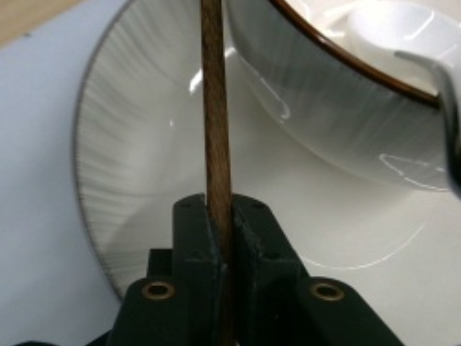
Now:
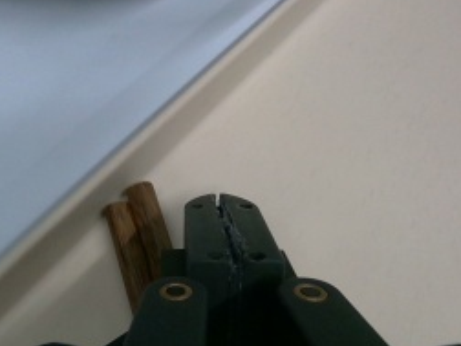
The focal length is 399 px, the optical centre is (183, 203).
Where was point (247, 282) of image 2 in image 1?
on the gripper
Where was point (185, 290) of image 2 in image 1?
on the gripper
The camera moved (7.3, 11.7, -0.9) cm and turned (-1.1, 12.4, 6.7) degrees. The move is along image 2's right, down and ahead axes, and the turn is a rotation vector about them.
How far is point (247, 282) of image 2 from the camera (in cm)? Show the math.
Match in image 1: it moves with the camera, so can't triangulate
Depth by eye ≈ 7.5 cm
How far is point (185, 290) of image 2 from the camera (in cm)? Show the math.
Match in image 1: it moves with the camera, so can't triangulate
Depth by eye ≈ 7.0 cm
